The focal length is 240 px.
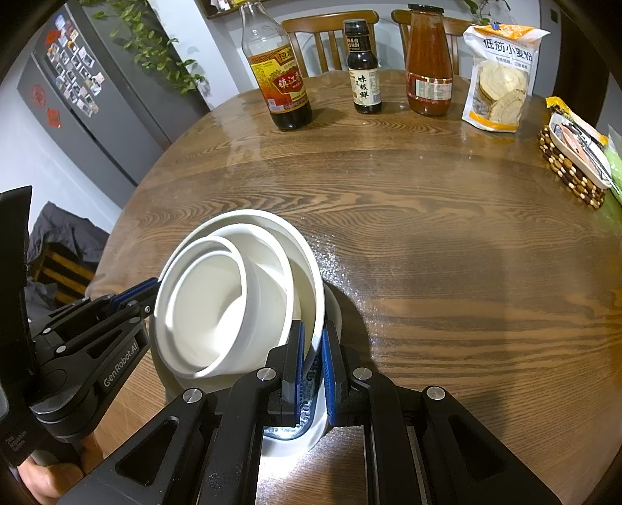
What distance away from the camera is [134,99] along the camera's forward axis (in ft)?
2.178

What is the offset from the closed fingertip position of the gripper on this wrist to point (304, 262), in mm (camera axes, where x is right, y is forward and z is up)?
(-3, 9, 38)

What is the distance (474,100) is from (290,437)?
1.506ft

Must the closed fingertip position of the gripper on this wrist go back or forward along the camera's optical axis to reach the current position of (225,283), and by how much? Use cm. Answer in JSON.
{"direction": "forward", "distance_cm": 3.5}

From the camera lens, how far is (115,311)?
0.123m

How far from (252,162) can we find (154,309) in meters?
0.252

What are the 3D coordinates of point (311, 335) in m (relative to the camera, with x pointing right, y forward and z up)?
(0.001, 0.124, -0.037)

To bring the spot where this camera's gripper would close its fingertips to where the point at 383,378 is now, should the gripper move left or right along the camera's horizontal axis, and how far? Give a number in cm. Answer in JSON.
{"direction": "right", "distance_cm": 2.5}

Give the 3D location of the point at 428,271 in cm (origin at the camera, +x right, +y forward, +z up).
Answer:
(10.4, 19.0, -0.5)

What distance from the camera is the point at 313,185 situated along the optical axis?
26.5 cm

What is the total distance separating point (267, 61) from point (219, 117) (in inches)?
11.09

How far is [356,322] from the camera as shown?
18.7 cm

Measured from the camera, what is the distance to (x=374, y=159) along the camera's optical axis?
0.264 metres

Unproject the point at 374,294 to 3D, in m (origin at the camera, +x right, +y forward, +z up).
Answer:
(0.054, 0.194, -0.024)

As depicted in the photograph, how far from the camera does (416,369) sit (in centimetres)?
15.8

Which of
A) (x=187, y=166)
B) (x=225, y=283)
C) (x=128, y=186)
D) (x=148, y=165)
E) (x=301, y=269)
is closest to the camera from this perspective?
(x=301, y=269)

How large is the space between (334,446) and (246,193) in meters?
0.289

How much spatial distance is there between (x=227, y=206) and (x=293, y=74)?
0.677ft

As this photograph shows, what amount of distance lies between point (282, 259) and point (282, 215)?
5.29 inches

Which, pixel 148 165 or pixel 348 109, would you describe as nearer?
pixel 348 109

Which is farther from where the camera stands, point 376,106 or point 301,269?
point 376,106

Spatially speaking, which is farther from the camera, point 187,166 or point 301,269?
point 187,166

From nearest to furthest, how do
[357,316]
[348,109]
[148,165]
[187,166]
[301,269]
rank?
1. [301,269]
2. [357,316]
3. [348,109]
4. [187,166]
5. [148,165]

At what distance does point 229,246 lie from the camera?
0.132 metres

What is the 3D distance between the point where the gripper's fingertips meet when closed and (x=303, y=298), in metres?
0.019

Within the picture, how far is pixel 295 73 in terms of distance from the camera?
251 millimetres

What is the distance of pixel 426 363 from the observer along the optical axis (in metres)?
0.158
